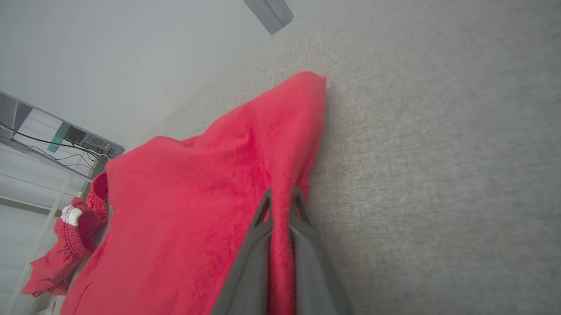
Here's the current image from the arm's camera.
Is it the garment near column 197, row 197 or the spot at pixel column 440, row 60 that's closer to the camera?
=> The spot at pixel column 440, row 60.
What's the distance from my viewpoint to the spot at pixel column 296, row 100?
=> 11.4 cm.
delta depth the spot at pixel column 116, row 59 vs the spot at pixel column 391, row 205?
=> 54.2 cm.
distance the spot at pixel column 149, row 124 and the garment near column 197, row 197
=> 94.1 cm.
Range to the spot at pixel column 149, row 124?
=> 90.1 cm.
